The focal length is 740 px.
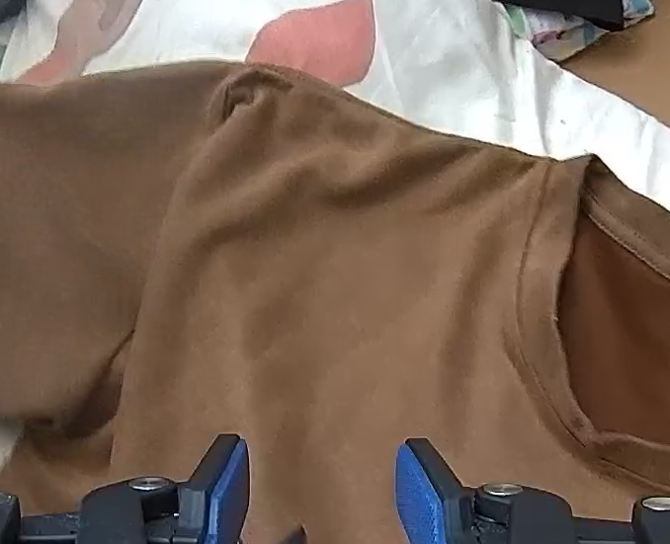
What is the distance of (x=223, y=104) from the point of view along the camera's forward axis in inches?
14.45

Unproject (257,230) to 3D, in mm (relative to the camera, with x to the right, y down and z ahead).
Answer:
(-37, -20, 349)

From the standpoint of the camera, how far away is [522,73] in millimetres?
384

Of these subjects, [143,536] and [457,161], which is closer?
[143,536]

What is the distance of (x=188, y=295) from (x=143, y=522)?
251 millimetres

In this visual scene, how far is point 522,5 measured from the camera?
1.340ft

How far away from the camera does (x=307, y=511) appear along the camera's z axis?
0.287 meters

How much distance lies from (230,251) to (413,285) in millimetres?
86

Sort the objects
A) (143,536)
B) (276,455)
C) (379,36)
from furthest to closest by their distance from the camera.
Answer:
(379,36) > (276,455) > (143,536)

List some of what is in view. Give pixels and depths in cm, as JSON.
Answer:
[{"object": "brown T-shirt", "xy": [344, 253], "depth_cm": 34.9}]

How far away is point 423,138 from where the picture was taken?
36.5cm

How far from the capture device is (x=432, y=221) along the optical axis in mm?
348

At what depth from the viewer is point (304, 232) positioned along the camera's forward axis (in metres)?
0.353

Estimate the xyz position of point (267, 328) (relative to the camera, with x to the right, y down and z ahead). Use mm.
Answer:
(-30, 25, 328)

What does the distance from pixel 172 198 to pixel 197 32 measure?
0.115 metres

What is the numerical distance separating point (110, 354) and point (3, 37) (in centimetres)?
33.4

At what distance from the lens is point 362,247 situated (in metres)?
0.349

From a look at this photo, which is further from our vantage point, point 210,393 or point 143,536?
point 210,393
